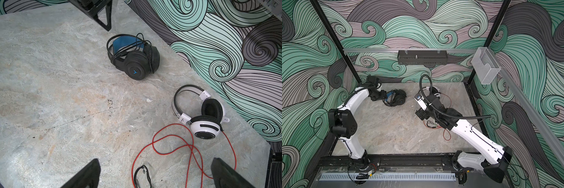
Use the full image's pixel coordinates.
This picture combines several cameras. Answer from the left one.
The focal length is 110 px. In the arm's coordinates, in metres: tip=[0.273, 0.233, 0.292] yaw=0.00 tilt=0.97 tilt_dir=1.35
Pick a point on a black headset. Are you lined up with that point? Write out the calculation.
Black headset: at (138, 58)
Going straight down, the gripper lands at: (125, 161)
Gap right in the picture ≈ 0.003 m
Gap up in the picture ≈ 0.295 m
Picture right, in the arm's axes = (cos(yaw), sin(yaw)) = (cos(0.00), sin(0.00)) = (1.000, 0.000)
Picture up, in the arm's axes = (-sin(yaw), cos(yaw)) = (0.000, 1.000)
Move = gap right * picture right + gap up * picture up = 0.003 * (1.000, 0.000) + 0.295 * (0.000, 1.000) = (0.003, 0.295) m
Goal = tip + move = (0.273, 0.233) + (0.003, 0.295) = (0.276, 0.528) m
Length of the move = sqrt(0.003^2 + 0.295^2) = 0.295 m
Lined up (within 0.02 m)? 0.295 >= 0.02, so no
